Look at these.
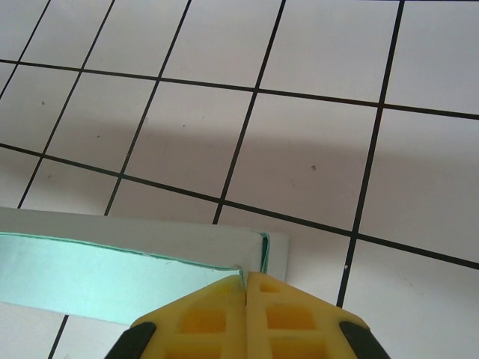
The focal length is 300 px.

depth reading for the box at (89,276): 0.123 m
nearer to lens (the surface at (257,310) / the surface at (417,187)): The surface at (257,310)
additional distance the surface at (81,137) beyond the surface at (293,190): 0.069 m
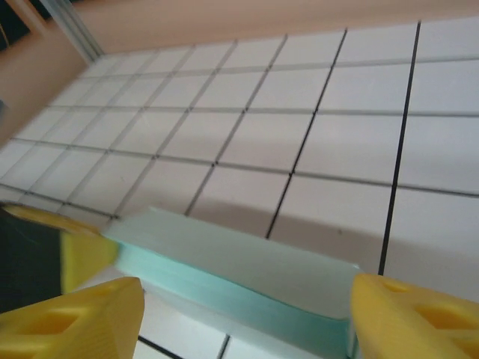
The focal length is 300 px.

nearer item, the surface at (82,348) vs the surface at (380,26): The surface at (82,348)
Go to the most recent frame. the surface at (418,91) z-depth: 0.336 m
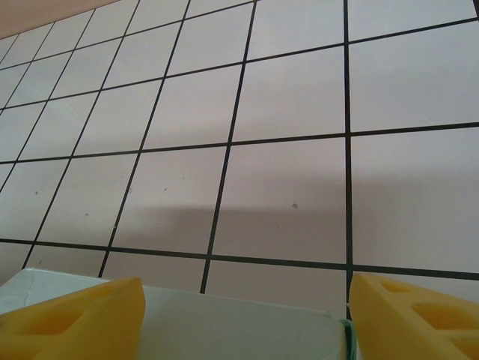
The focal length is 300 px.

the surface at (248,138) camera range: 0.259 m
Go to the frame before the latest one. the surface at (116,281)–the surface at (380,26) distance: 0.507 m
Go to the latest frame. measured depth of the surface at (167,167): 0.278 m
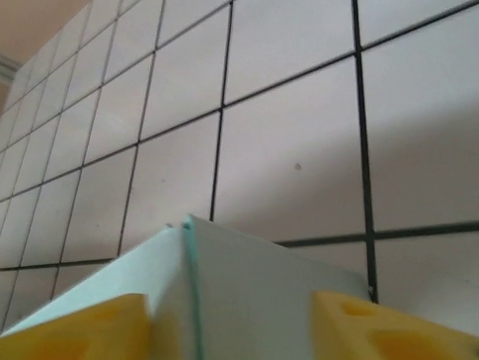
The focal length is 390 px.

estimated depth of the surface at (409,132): 0.177 m
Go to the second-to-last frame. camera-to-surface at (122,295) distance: 0.079 m
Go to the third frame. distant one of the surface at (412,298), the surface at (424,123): The surface at (424,123)
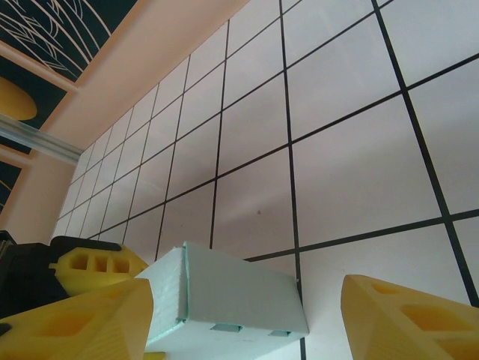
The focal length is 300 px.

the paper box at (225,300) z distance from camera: 0.153 m
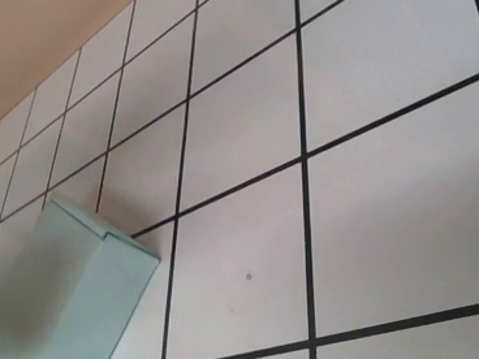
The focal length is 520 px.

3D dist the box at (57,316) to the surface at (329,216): 0.168 m
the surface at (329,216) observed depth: 0.245 m
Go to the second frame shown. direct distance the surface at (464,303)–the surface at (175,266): 0.129 m
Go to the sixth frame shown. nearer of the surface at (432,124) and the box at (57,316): The surface at (432,124)
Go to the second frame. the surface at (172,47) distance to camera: 0.639 m
